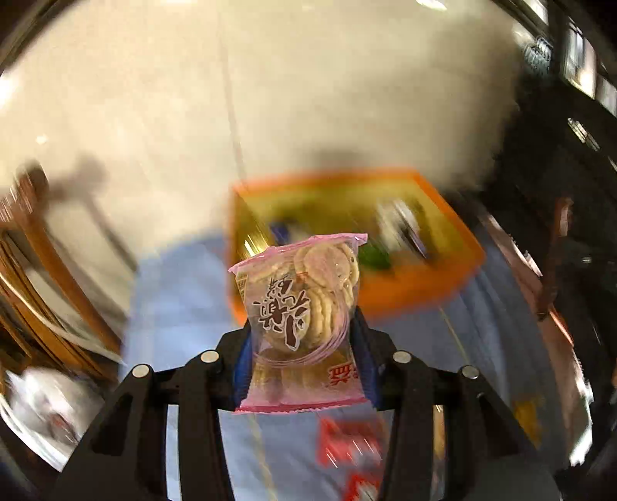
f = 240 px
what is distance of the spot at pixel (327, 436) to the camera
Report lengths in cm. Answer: In camera coordinates, the spot at pixel (327, 436) has a depth of 19.8 cm.
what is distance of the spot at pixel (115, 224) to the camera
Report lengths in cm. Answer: In camera coordinates, the spot at pixel (115, 224) has a depth of 32.8 cm.
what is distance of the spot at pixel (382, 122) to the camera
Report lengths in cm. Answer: In camera coordinates, the spot at pixel (382, 122) has a depth of 31.2 cm.
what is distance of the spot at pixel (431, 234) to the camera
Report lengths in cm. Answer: In camera coordinates, the spot at pixel (431, 234) has a depth of 36.8 cm.
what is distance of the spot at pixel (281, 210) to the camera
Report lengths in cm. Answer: In camera coordinates, the spot at pixel (281, 210) has a depth of 39.1 cm.
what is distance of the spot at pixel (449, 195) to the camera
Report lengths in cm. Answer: In camera coordinates, the spot at pixel (449, 195) has a depth of 44.3 cm.
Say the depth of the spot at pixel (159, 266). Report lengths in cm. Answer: The spot at pixel (159, 266) has a depth from the camera of 33.4 cm.
